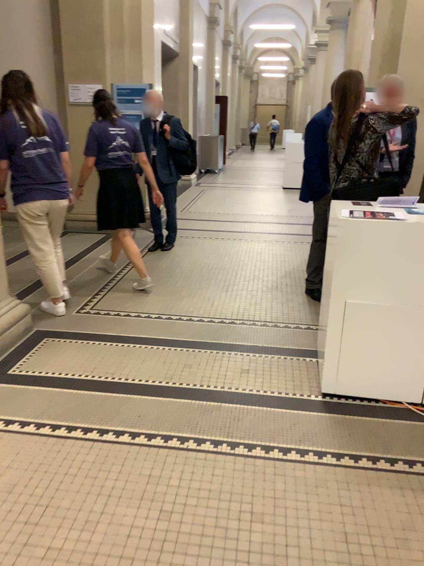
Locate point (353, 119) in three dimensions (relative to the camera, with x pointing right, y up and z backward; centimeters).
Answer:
(92, 102, -304)

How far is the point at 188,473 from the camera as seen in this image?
2000mm

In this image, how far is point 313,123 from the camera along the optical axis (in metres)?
3.74

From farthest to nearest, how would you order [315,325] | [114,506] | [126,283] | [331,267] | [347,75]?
[126,283] > [315,325] > [347,75] > [331,267] > [114,506]

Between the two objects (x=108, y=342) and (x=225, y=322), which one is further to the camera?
(x=225, y=322)

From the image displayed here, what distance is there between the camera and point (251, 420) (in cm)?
234

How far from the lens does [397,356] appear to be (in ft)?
8.03

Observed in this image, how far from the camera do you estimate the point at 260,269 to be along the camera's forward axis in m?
4.66

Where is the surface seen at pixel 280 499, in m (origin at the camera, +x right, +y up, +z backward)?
(0.28, -0.89, -1.88)

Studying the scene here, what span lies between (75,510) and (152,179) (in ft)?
9.92

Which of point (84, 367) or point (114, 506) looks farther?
point (84, 367)

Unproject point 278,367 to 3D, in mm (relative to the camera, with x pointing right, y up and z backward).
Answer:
(414, -556, -2891)

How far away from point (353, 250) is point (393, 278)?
244mm

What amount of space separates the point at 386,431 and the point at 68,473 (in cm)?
148

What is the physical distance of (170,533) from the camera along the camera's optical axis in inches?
67.5

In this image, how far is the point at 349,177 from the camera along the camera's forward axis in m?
3.13

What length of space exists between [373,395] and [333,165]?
1540 mm

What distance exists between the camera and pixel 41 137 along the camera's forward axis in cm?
316

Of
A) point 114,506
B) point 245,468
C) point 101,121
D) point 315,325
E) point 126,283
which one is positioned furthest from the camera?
point 126,283

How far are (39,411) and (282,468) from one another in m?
1.23

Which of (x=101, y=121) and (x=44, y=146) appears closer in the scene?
(x=44, y=146)

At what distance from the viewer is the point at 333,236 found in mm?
2330

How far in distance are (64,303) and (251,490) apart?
90.1 inches
